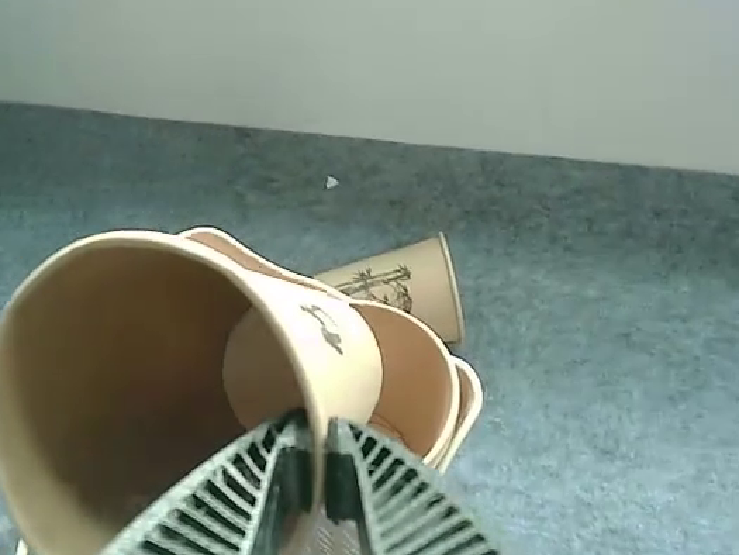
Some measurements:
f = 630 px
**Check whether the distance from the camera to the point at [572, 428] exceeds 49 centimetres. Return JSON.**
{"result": false}

